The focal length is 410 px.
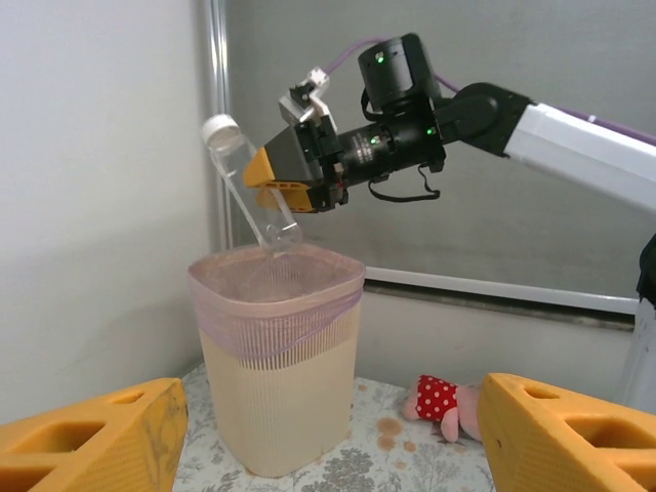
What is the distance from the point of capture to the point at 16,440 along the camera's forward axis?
65 millimetres

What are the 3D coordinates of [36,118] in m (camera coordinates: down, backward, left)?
(-0.191, -0.596, 0.429)

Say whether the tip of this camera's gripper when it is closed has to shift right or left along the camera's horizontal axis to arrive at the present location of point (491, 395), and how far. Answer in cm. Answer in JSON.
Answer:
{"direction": "right", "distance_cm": 3.4}

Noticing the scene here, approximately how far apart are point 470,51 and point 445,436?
675mm

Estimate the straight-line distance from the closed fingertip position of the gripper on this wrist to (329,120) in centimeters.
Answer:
33.7

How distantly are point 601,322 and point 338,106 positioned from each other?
2.188ft

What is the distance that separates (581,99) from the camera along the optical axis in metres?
0.67

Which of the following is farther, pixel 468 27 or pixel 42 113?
pixel 468 27

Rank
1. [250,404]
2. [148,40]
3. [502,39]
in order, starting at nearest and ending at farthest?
1. [250,404]
2. [502,39]
3. [148,40]

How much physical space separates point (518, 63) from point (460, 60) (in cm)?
9.7

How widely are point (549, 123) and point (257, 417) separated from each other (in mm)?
513

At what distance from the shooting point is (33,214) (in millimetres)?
607

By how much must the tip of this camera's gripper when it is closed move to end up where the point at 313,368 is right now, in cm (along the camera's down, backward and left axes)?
(14.0, -48.3, 1.7)

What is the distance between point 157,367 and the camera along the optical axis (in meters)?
0.87

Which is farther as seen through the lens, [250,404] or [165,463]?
[250,404]

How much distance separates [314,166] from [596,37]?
582 mm

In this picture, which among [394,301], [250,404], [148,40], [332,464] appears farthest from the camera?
[394,301]

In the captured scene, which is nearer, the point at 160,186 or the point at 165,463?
the point at 165,463

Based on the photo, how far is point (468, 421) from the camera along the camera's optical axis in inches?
26.05

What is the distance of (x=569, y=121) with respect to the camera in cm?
36.2

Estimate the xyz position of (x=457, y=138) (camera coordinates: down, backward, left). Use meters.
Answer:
(-0.106, -0.399, -0.133)

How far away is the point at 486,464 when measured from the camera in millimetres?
630

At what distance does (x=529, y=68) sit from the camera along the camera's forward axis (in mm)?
693

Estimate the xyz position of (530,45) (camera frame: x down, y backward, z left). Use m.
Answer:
(-0.343, -0.684, -0.354)

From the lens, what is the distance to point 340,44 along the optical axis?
811mm

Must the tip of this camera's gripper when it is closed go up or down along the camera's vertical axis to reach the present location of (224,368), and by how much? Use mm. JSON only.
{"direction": "down", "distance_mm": 142}

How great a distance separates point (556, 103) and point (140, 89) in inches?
29.62
